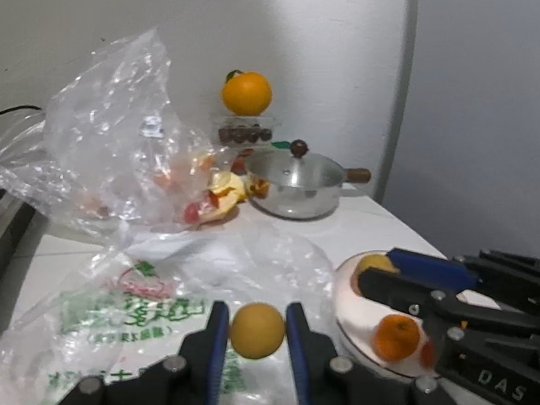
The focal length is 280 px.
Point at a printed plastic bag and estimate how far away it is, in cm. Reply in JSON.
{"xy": [125, 312], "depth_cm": 26.3}
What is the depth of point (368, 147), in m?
0.83
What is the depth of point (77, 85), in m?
0.21
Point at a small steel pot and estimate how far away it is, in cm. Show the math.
Position in the image: (299, 176)
Edges: (245, 158), (339, 200)
Size in the image = √((339 - 245)² + (200 - 158)²) = 103 px
True size ≈ 16.6 cm
Distance = focal length · true size / size in the image = 280 · 16.6 / 103 = 45.1 cm
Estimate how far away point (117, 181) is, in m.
0.31
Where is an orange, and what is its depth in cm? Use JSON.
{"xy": [246, 91], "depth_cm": 47.3}
